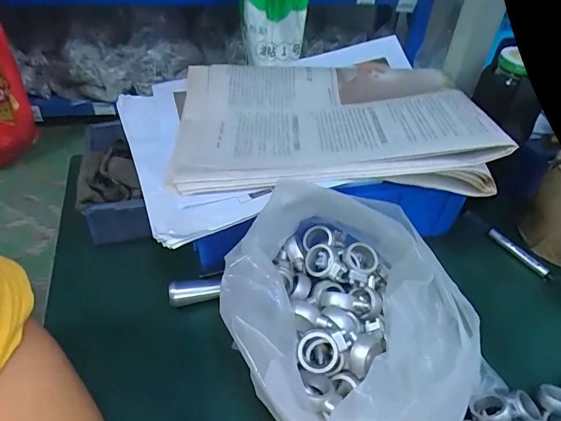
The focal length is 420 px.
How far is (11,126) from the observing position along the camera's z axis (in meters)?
2.174

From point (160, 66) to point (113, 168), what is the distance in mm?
2229

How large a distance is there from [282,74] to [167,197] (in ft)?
0.638

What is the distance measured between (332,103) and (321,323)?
22.3cm

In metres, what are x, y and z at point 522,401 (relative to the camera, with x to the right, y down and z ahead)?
(0.180, 0.142, 0.312)

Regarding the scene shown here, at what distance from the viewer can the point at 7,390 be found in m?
0.241

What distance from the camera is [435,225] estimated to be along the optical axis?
0.436 metres

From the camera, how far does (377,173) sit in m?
0.332

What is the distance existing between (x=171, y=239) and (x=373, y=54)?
329 millimetres

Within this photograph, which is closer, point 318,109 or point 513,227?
point 318,109

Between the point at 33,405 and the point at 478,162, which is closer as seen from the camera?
the point at 33,405

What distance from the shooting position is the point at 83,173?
41.2 cm

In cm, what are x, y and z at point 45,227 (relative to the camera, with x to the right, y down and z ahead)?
(-87.9, 6.4, 157.5)

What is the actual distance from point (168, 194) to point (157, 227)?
0.128 ft

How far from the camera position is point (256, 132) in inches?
14.87

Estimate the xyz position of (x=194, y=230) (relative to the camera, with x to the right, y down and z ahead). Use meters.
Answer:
(-0.063, 0.014, 0.305)

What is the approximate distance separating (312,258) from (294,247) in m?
0.016

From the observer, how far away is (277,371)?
9.25 inches

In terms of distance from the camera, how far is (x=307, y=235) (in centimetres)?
34.3

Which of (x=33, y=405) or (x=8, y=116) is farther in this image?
(x=8, y=116)

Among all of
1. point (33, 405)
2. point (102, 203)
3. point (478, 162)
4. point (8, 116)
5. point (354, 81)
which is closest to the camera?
point (33, 405)

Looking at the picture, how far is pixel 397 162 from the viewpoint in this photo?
1.098ft

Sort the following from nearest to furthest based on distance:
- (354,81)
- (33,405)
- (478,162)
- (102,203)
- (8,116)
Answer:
1. (33,405)
2. (478,162)
3. (102,203)
4. (354,81)
5. (8,116)
